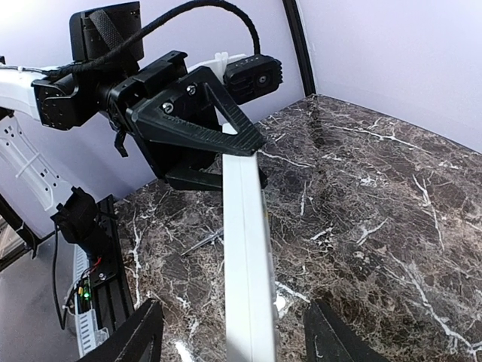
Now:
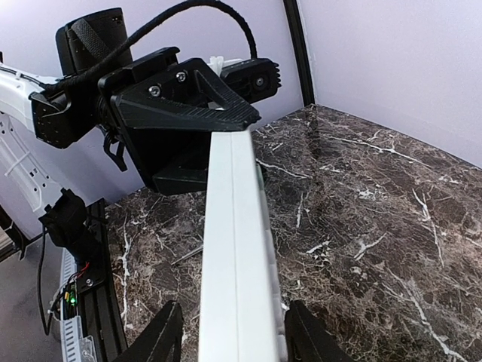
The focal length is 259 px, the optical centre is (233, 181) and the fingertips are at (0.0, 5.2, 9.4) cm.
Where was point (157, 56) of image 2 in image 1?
[166, 67]
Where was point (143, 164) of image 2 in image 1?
[155, 162]
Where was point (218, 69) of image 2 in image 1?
[223, 67]
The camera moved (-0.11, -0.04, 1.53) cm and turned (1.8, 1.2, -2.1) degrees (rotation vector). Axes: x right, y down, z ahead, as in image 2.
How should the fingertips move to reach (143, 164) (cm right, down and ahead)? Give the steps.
Same point in image 1: (155, 162)
Lens distortion: small
Without the rotation = (155, 162) rotated by (-1.8, -1.2, 2.1) degrees = (150, 167)
Disparity in x = 150 − 143 = 7 px, too small to triangulate
Depth by eye ≈ 17.0 cm
Right of the camera ≈ -6.2 cm
Down from the camera ≈ -1.2 cm
From the fingertips = (right, down, depth) − fingertips = (-6.2, -1.2, 17.0) − (0.0, 5.2, 9.4) = (-6.2, -6.4, 7.6) cm
If I closed now, would that point be between the fingertips? no
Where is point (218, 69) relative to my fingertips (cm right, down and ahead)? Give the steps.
Same point in image 1: (223, 67)
Lens distortion: small
Without the rotation = (223, 67) rotated by (-1.8, -1.2, 2.1) degrees = (222, 76)
Disparity in y = 76 − 69 = 7 px, too small to triangulate
Depth by eye ≈ 21.1 cm
Right of the camera ≈ -1.3 cm
Down from the camera ≈ -9.7 cm
From the fingertips = (right, down, depth) − fingertips = (-1.3, -9.7, 21.1) − (0.0, 5.2, 9.4) = (-1.3, -14.9, 11.7) cm
If I closed now, would that point be between the fingertips? no
